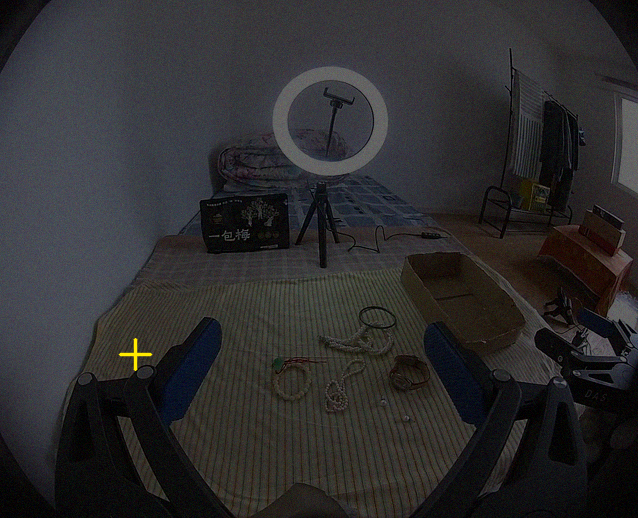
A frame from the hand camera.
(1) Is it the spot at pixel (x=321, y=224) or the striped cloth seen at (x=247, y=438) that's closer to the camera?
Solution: the striped cloth seen at (x=247, y=438)
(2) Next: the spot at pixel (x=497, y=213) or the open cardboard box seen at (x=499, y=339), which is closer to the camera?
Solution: the open cardboard box seen at (x=499, y=339)
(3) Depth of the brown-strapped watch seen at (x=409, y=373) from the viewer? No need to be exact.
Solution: about 32 centimeters
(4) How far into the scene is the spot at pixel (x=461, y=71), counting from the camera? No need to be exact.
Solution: about 142 centimeters
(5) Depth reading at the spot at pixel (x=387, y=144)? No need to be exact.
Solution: about 172 centimeters
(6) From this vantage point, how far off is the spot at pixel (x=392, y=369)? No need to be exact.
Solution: about 31 centimeters
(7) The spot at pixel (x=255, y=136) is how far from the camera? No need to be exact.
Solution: about 117 centimeters
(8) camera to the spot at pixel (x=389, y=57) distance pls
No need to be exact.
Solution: about 138 centimeters
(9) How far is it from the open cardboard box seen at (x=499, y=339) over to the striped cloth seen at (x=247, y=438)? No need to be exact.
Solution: about 39 centimeters
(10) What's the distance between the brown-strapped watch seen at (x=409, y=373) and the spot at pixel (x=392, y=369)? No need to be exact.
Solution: about 4 centimeters
